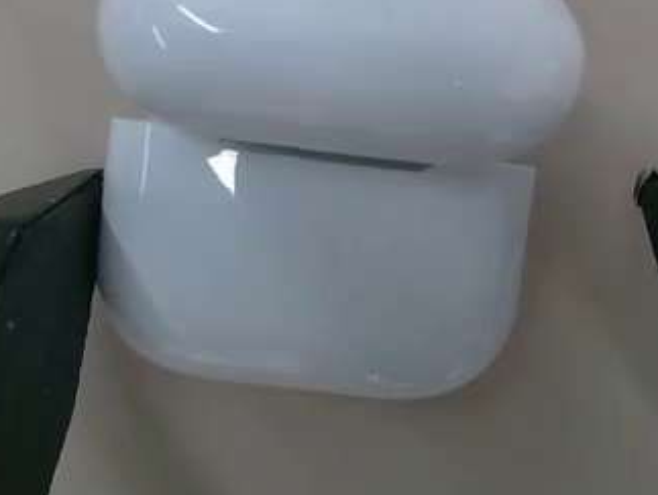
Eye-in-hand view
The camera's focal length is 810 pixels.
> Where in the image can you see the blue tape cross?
I can't see the blue tape cross here.
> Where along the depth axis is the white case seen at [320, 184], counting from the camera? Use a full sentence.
As far as I can tell, the white case seen at [320, 184] is 8.6 centimetres from the camera.
